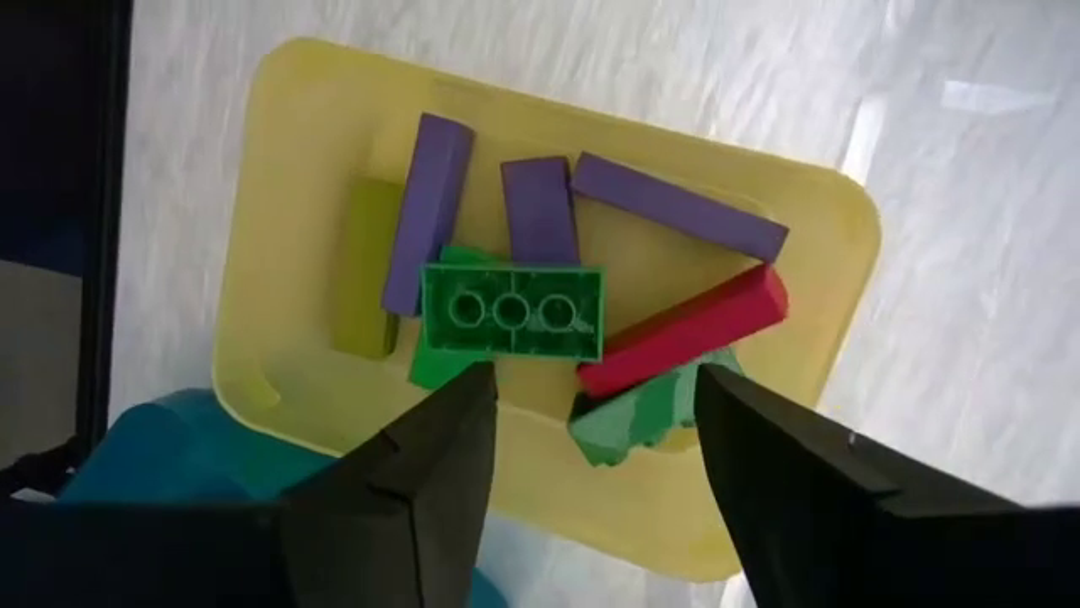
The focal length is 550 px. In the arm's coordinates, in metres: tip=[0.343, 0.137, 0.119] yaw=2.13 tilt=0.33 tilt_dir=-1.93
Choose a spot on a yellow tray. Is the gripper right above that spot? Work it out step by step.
Yellow tray: pixel (304, 201)
Going straight down, the gripper lands at: (626, 331)
Gap right in the picture ≈ -0.126 m
Gap up in the picture ≈ 0.049 m
Picture right, in the arm's axes = (cos(yaw), sin(yaw)) = (cos(2.13), sin(2.13)) = (-0.531, 0.848)
Picture up, in the arm's axes = (-sin(yaw), cos(yaw)) = (-0.848, -0.531)
Move = gap right × picture right + gap up × picture up = -0.126 × (-0.531, 0.848) + 0.049 × (-0.848, -0.531) = (0.025, -0.133) m
New position = tip + move = (0.343, 0.137) + (0.025, -0.133) = (0.368, 0.004) m
Distance to move = √(0.025² + (-0.133)²) = 0.135 m
Lined up (within 0.02 m)? 0.135 ≥ 0.02, so no
